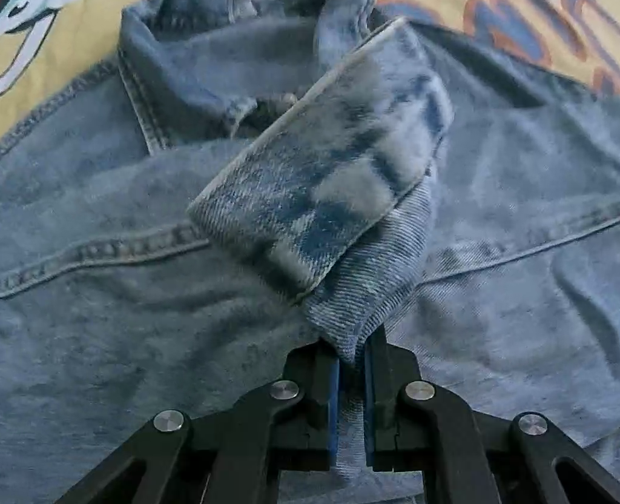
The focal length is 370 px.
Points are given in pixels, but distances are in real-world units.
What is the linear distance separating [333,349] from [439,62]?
0.643ft

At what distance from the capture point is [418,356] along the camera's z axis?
0.15 m

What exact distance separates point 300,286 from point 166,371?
92 mm

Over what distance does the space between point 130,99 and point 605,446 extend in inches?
13.09

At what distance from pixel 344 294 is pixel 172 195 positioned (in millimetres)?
109

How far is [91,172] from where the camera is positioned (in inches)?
7.01

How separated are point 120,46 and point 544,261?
28.3 centimetres

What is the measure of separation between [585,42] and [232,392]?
39.5 centimetres

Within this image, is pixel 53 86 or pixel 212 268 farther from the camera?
pixel 53 86

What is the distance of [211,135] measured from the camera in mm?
178

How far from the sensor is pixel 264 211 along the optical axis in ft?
0.32

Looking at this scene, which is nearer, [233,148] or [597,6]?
[233,148]

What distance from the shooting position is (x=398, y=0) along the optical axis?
0.805 feet

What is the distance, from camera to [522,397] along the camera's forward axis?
14.0 centimetres

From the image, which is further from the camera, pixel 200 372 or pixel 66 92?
pixel 66 92

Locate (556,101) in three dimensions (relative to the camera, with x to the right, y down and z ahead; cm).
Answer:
(16.3, -9.8, 19.3)

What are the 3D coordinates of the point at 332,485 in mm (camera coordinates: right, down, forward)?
(7, 98, 134)

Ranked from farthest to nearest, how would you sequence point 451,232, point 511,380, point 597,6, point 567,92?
point 597,6
point 567,92
point 451,232
point 511,380

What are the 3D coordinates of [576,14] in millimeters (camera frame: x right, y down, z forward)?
(280, -250, 260)

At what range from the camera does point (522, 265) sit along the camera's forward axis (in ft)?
0.53

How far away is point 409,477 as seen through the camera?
13.2 centimetres

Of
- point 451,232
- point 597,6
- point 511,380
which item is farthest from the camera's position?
point 597,6

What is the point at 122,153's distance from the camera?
182 millimetres
